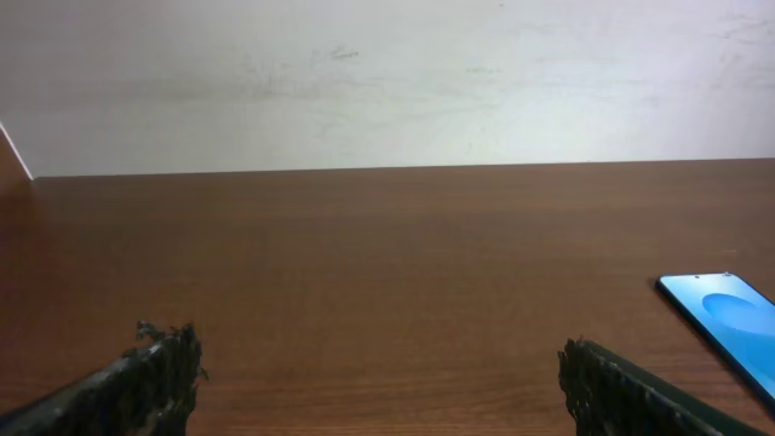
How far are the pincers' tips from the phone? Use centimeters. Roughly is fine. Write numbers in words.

Thirty-eight centimetres.

